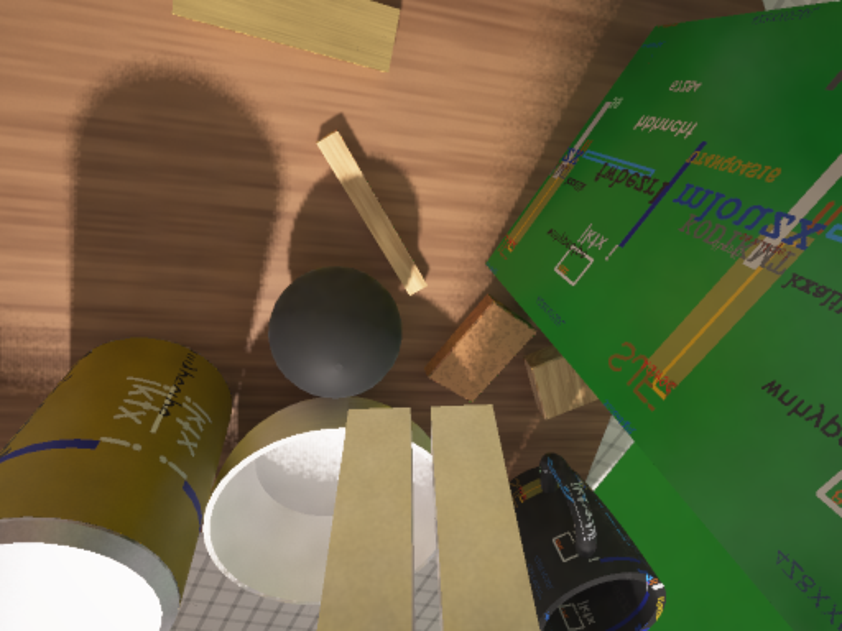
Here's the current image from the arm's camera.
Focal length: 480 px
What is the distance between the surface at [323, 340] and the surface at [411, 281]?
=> About 6.3 cm
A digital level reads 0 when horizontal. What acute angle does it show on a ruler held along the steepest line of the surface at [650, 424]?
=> About 90 deg
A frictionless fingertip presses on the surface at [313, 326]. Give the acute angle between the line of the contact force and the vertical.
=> About 38 deg
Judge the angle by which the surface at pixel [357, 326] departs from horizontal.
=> About 36 deg
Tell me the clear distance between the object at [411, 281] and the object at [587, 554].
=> About 11.8 cm
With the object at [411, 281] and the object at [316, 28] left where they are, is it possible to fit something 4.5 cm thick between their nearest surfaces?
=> No
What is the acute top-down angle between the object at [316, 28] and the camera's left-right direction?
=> About 14 deg
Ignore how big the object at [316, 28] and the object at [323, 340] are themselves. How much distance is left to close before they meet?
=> About 7.7 cm
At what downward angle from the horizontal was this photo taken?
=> About 61 deg
